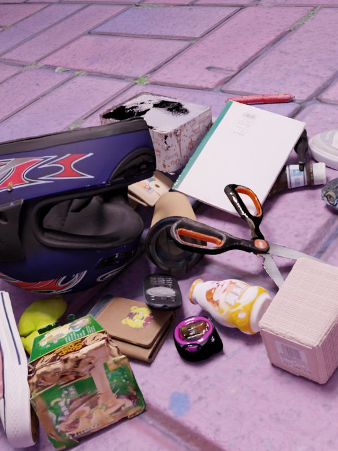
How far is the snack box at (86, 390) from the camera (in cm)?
70.0
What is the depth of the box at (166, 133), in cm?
108.3
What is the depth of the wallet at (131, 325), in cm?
78.7
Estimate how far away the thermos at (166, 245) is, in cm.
89.2
